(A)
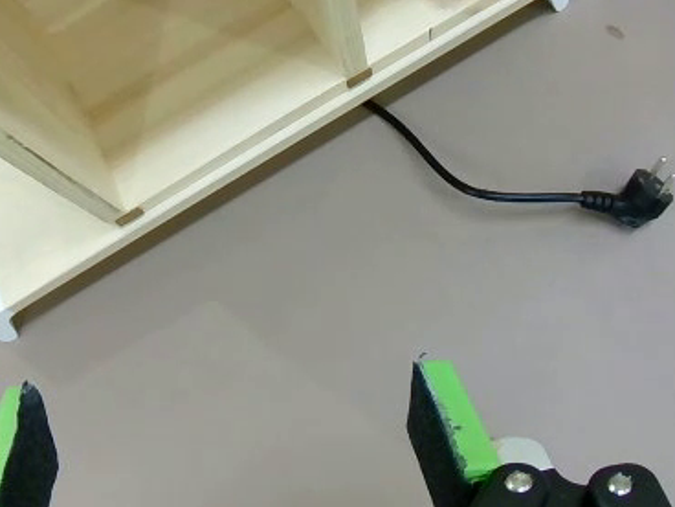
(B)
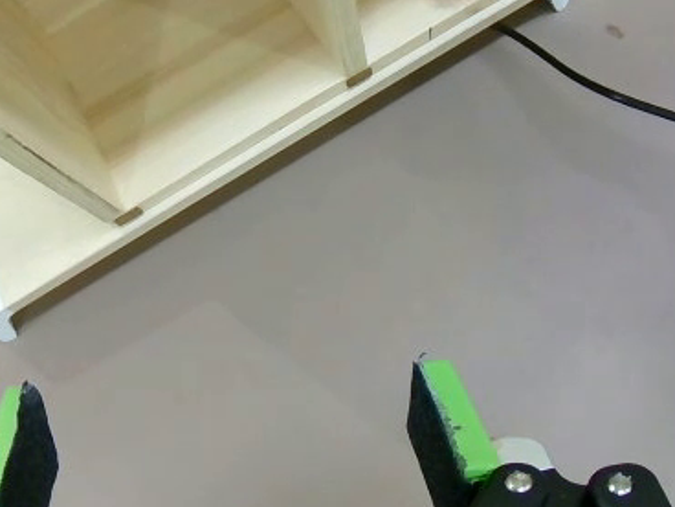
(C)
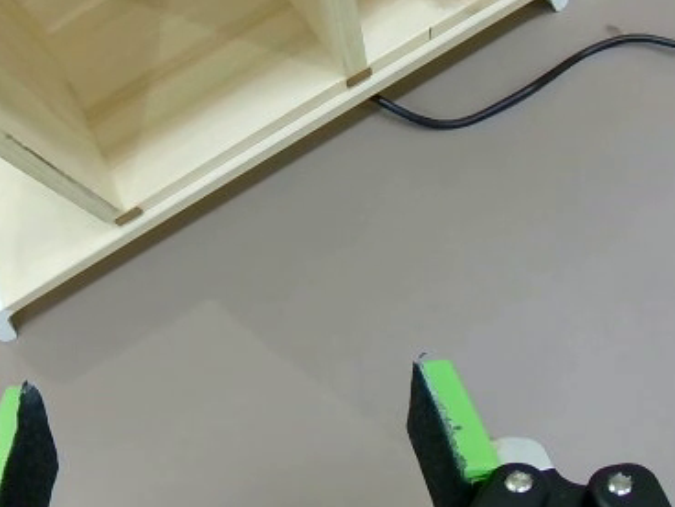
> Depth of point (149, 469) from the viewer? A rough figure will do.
477 mm.
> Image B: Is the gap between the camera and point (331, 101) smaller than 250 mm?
No.
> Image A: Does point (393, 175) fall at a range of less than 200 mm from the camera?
No.
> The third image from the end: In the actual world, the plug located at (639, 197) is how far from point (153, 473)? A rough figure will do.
411 mm.
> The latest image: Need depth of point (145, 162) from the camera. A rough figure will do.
457 mm.
